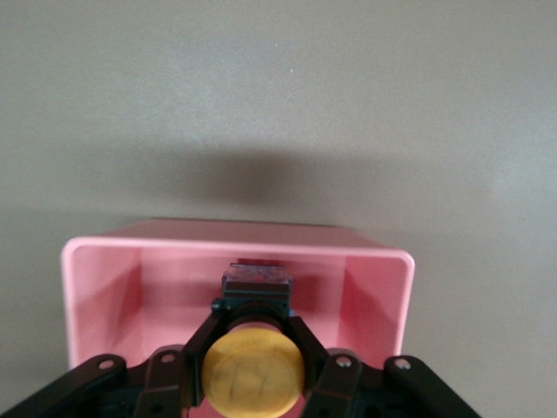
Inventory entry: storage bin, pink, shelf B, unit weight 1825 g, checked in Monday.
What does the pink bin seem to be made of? Plastic
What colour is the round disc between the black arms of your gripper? Yellow
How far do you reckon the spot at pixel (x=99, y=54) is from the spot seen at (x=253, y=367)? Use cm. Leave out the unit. 17.9
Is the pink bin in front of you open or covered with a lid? Open
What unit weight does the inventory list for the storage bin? The inventory lists a unit weight of 1825 g.
